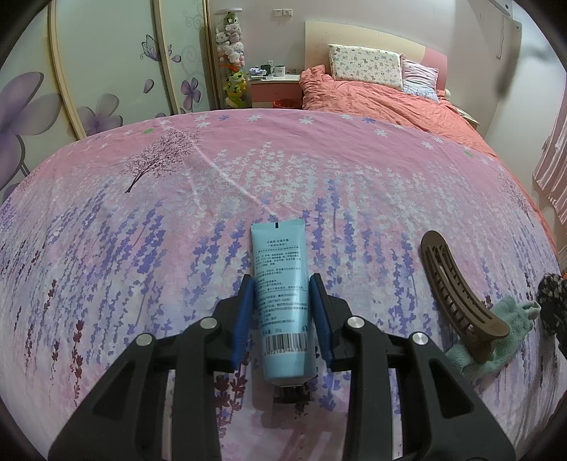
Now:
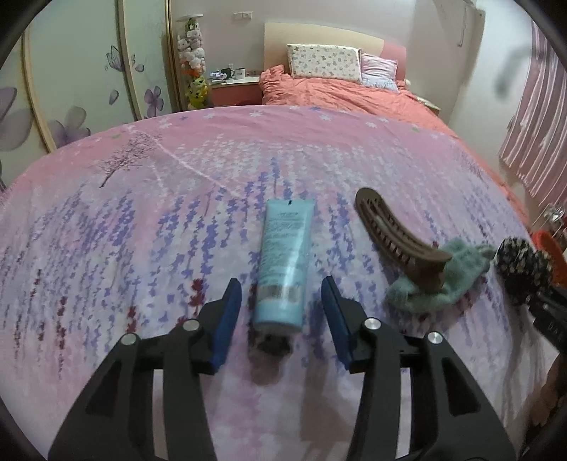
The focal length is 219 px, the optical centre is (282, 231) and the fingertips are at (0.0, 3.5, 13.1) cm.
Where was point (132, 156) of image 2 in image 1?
[164, 157]
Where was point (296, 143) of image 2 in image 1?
[354, 163]
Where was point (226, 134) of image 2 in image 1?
[275, 143]
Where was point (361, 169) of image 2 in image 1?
[424, 203]
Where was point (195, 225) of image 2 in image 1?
[240, 262]
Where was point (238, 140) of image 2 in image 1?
[289, 152]
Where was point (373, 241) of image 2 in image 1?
[435, 298]
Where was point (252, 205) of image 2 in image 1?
[309, 244]
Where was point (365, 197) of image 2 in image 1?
[431, 244]
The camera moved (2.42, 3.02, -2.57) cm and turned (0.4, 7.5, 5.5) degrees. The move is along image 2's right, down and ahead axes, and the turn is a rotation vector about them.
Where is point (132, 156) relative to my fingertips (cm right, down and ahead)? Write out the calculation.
Same point in image 1: (164, 157)
Lens distortion: too large to triangulate
Estimated depth ≈ 23.4 cm
Right of the camera ≈ -20.5 cm
Down from the camera ≈ -10.3 cm
Offset = (right, down, depth) − fingertips = (-20.5, -10.3, 23.4) − (0.0, 3.5, 13.1) = (-20.5, -13.8, 10.3) cm
Would closing now pinch that exact spot? no
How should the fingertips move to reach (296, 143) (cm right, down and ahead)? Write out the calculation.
Same point in image 1: (354, 163)
Lens distortion: too large to triangulate
Estimated depth ≈ 24.7 cm
Right of the camera ≈ 1.7 cm
Down from the camera ≈ -10.5 cm
Offset = (right, down, depth) − fingertips = (1.7, -10.5, 24.7) − (0.0, 3.5, 13.1) = (1.7, -14.0, 11.6) cm
Would closing now pinch that exact spot? no
